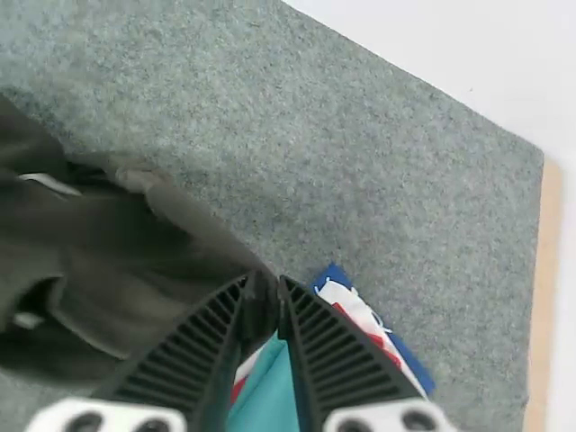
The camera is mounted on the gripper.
Operator: Is pixel 439,261 out past 300 mm from the camera? (Y/N)
Robot: Y
Operator: Is pixel 37,161 out past 100 mm from the camera? (Y/N)
Robot: Y
Operator: Is pixel 499,45 out past 270 mm from the camera? (Y/N)
Robot: Y
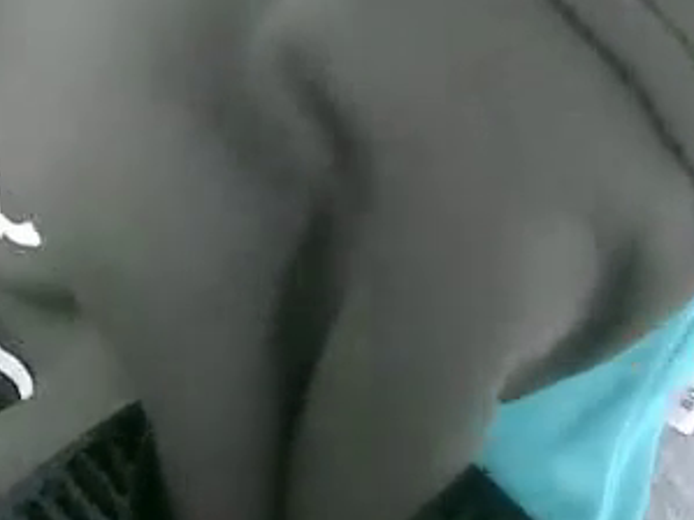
Operator: Is the teal shirt @ 646,412 out past 100 mm from the camera? (Y/N)
Robot: Y
Operator: Is pixel 405,504 out past 80 mm from the camera? (Y/N)
Robot: Y
Operator: Is pixel 158,495 out past 50 mm from the camera? (Y/N)
Robot: Y
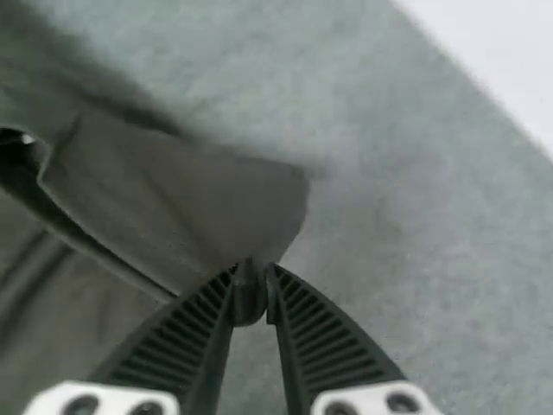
Operator: Is pixel 322,345 out past 38 mm from the camera? (Y/N)
Robot: Y
Operator: Is pixel 383,98 out past 600 mm from the camera? (Y/N)
Robot: N
Operator: Is pixel 479,79 out past 200 mm from the camera? (Y/N)
Robot: Y
